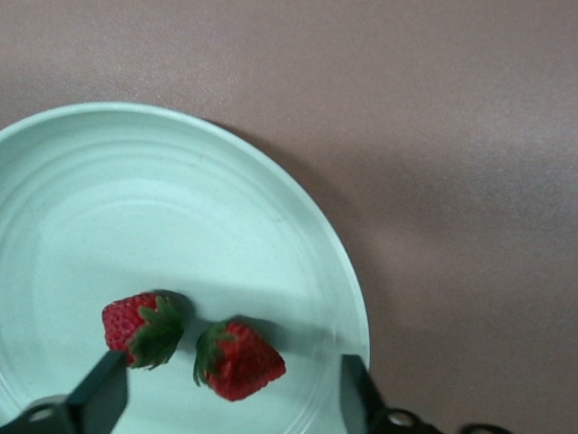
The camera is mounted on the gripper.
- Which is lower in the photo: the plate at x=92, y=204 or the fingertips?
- the fingertips
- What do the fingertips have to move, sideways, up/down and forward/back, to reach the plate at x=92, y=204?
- 65 millimeters left; 71 millimeters up; 23 millimeters forward
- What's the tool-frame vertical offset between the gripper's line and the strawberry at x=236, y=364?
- 6 millimeters up
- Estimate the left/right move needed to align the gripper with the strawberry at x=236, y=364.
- 1 millimeter right
